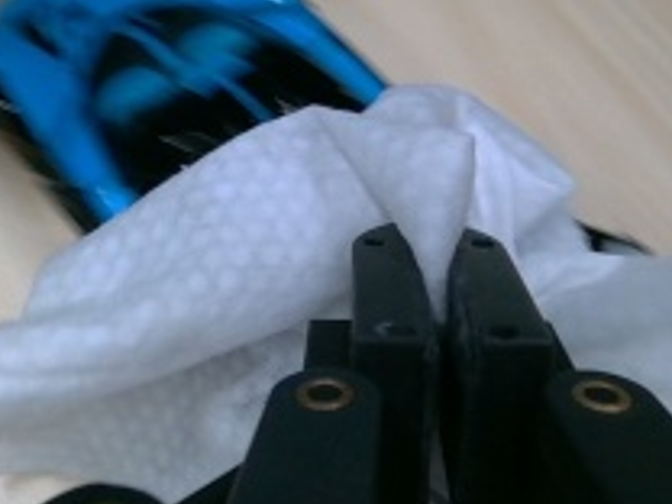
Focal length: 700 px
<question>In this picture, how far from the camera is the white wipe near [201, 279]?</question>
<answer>8.7 cm</answer>
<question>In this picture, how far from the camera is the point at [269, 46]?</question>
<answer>14.4 cm</answer>
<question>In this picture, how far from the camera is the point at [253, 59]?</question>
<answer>14.3 cm</answer>
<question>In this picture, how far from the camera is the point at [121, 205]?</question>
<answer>12.9 cm</answer>
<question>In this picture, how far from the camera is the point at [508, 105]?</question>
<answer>17.0 cm</answer>
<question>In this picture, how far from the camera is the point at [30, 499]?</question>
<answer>11.0 cm</answer>
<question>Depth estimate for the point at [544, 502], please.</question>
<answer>7.1 cm</answer>
